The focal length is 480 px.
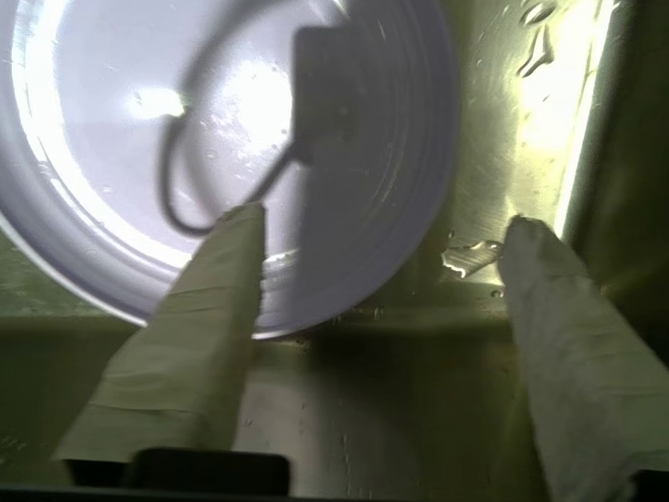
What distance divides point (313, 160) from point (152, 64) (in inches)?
3.06

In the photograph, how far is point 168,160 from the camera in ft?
0.709

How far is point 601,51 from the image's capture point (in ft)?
0.661

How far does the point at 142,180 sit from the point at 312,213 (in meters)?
0.078

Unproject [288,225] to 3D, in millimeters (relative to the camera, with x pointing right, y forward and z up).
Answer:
(-21, 224, 12)

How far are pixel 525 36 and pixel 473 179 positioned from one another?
0.063 metres

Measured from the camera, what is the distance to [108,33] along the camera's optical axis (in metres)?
0.194

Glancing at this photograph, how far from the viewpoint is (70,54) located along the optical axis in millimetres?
198

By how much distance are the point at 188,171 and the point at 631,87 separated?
194mm

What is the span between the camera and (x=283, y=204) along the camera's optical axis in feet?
0.726

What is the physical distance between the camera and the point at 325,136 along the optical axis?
209 millimetres

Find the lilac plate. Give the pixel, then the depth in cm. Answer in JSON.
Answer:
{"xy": [195, 136], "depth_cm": 21.2}

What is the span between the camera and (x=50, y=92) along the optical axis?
8.01 inches

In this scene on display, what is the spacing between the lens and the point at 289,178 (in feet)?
0.713

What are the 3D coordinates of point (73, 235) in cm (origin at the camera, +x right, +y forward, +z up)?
(-11.9, 21.9, 0.7)
